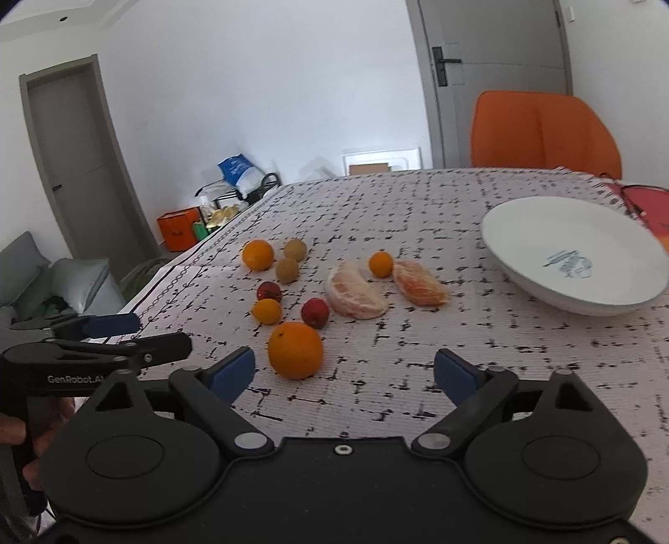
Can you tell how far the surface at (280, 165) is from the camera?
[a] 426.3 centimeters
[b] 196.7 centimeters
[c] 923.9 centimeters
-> [b] 196.7 centimeters
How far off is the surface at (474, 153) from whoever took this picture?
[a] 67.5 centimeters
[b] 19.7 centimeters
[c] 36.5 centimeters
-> [a] 67.5 centimeters
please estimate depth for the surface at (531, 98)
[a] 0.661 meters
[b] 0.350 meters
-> [a] 0.661 meters
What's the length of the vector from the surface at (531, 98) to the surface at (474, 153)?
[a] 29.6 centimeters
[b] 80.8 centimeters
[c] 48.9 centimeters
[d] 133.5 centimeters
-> [a] 29.6 centimeters
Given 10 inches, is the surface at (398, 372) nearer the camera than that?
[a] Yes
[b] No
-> [a] Yes
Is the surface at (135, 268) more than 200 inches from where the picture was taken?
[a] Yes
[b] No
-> [b] No
